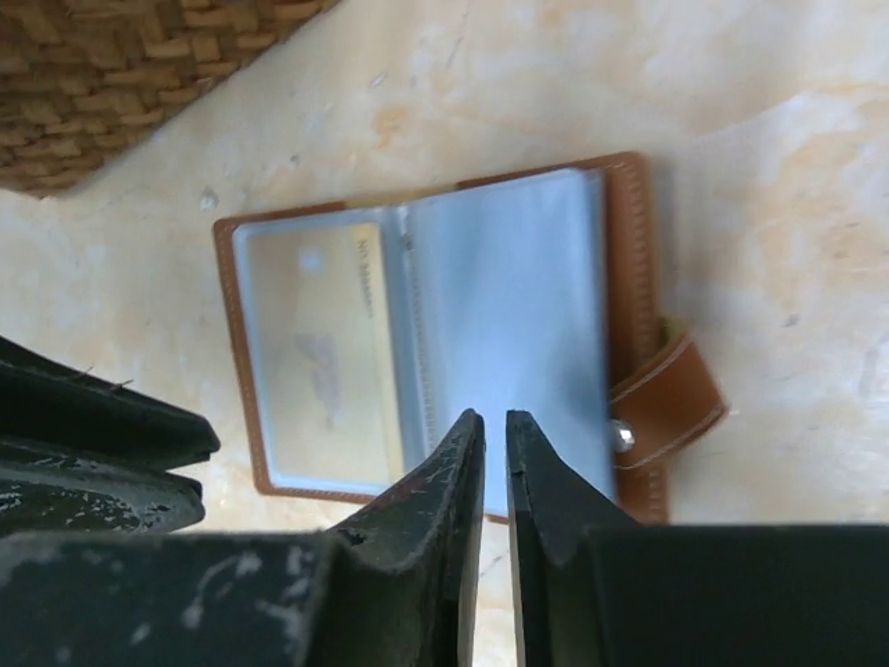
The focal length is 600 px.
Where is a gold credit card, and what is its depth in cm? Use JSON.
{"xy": [318, 318], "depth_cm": 20.2}
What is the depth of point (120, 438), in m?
0.151
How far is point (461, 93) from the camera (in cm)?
18.0
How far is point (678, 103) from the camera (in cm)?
15.7
